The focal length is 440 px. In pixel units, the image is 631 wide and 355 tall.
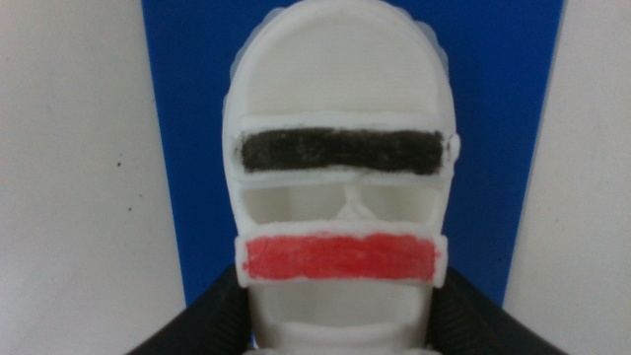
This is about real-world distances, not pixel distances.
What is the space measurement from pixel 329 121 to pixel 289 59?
1.6 cm

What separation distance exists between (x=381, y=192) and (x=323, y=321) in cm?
2.9

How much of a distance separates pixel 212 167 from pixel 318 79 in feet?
0.163

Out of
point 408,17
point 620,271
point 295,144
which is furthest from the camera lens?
point 620,271

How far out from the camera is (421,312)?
9.5 cm

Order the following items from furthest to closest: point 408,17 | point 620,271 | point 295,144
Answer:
point 620,271, point 408,17, point 295,144

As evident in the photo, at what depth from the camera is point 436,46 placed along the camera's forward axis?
0.115 meters

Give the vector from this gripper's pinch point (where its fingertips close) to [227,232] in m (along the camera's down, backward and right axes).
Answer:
(-0.016, -0.016, -0.032)

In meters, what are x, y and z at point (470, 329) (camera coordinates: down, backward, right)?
(0.029, -0.088, 0.032)

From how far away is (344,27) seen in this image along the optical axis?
0.092 m

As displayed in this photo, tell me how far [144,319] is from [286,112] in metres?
0.095

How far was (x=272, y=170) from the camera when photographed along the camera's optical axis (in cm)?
8.9

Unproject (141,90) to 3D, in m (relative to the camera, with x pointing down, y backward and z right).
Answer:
(-0.024, -0.119, -0.045)

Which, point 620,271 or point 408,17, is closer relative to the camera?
point 408,17

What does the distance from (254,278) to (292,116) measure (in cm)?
3.3

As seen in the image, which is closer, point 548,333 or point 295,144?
point 295,144

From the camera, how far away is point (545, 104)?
0.402ft

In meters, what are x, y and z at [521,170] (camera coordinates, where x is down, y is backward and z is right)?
(-0.003, -0.130, 0.061)

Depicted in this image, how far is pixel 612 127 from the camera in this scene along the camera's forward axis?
0.406ft

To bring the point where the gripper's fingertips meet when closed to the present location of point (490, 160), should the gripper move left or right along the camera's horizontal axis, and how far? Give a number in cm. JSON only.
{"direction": "right", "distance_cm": 4.5}

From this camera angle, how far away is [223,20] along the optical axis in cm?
11.4

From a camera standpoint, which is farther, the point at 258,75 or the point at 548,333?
the point at 548,333

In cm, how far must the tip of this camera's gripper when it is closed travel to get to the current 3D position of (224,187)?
4.5

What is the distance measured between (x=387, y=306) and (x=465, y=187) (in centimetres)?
5.5

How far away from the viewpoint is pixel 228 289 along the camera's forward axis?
0.099 m

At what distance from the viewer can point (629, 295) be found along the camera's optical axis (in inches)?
5.64

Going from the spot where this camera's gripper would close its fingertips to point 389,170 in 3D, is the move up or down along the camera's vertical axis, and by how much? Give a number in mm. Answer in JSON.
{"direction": "up", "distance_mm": 34}
